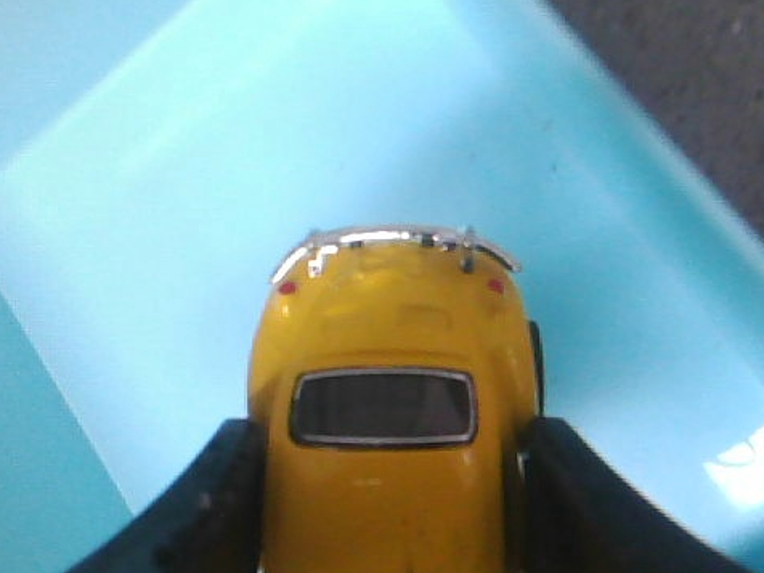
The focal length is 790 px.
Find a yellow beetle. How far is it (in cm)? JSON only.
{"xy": [384, 503], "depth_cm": 10.1}
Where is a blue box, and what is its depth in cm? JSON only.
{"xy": [121, 148], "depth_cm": 31.4}
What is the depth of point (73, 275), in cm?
31.7
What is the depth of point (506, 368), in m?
0.117
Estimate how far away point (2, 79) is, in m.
0.280
